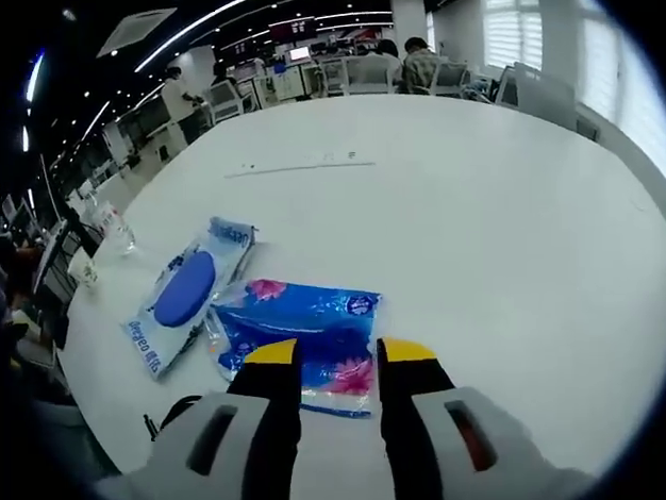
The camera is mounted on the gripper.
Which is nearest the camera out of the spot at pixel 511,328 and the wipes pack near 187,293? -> spot at pixel 511,328
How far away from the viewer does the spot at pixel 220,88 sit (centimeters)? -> 196.6
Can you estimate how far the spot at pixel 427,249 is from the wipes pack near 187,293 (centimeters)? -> 30.2
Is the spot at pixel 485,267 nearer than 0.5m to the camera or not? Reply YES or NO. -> YES
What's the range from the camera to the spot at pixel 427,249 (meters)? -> 0.245
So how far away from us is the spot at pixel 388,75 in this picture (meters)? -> 1.598
